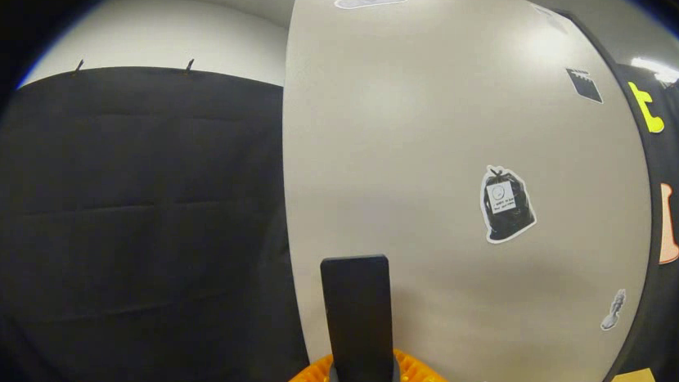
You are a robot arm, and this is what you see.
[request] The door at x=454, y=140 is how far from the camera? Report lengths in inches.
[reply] 8.3 inches
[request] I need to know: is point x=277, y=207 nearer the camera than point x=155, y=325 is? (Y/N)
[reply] N
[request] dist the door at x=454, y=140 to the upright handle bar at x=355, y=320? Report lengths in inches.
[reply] 7.2 inches
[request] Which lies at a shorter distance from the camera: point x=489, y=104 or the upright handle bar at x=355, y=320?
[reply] the upright handle bar at x=355, y=320
